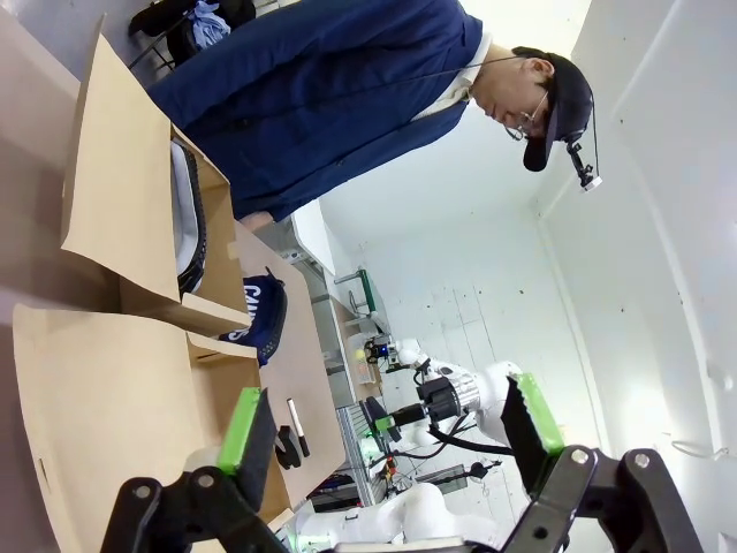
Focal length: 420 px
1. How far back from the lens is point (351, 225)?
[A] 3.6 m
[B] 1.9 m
[A]
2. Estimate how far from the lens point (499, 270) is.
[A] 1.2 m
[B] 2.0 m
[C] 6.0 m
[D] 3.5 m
[D]
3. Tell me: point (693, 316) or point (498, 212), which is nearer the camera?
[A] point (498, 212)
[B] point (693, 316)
[B]
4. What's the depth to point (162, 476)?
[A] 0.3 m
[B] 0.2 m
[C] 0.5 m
[A]
